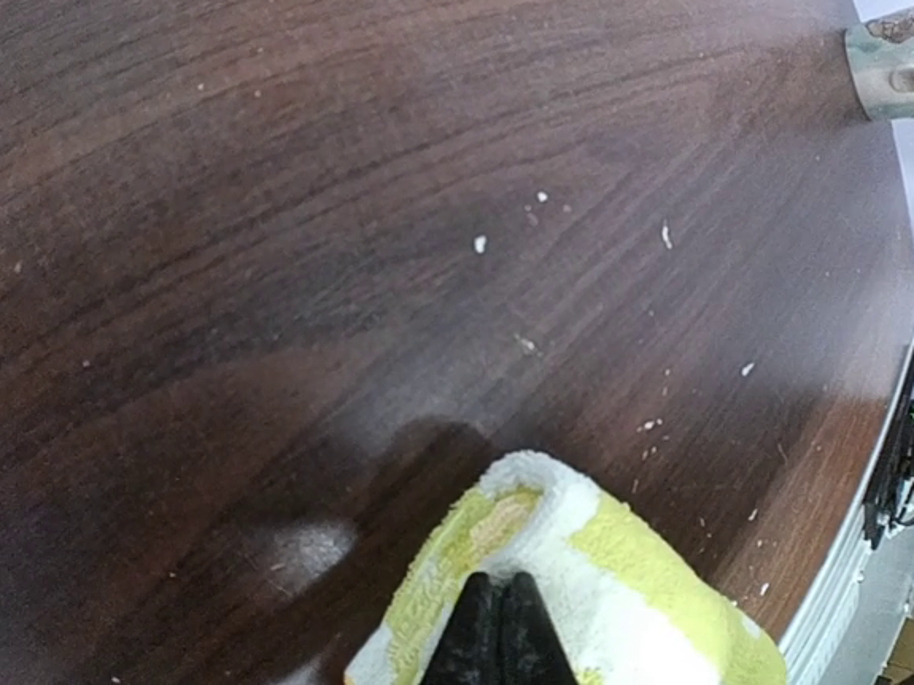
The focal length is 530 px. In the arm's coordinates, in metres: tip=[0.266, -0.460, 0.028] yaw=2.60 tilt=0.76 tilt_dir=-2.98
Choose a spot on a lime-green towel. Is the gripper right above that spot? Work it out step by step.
Lime-green towel: pixel (636, 620)
Where the gripper would land: (444, 561)
Offset right in the picture ≈ 0.025 m
Offset up in the picture ≈ -0.009 m
Picture right, in the arm's axes = (cos(yaw), sin(yaw)) = (cos(2.60), sin(2.60)) = (-0.857, 0.516)
Picture up, in the arm's axes = (-sin(yaw), cos(yaw)) = (-0.516, -0.857)
Move = offset right × picture right + offset up × picture up = 0.025 × (-0.857, 0.516) + (-0.009) × (-0.516, -0.857) = (-0.017, 0.021) m
New position = tip + move = (0.266, -0.460) + (-0.017, 0.021) = (0.249, -0.439) m
Distance to move = √((-0.017)² + 0.021²) = 0.027 m
Lined up (within 0.02 m)? 0.027 ≥ 0.02, so no
